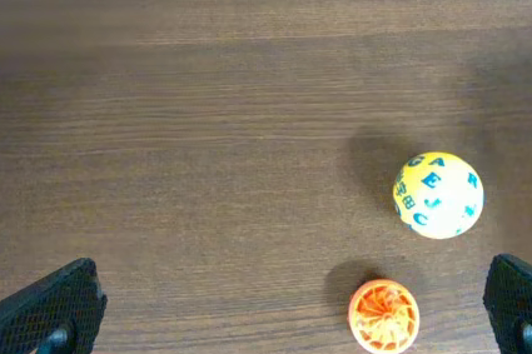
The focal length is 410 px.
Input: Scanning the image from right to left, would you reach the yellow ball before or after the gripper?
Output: Before.
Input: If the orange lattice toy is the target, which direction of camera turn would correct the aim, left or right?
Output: Right.
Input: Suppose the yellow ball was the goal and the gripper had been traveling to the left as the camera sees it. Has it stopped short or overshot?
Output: Overshot.
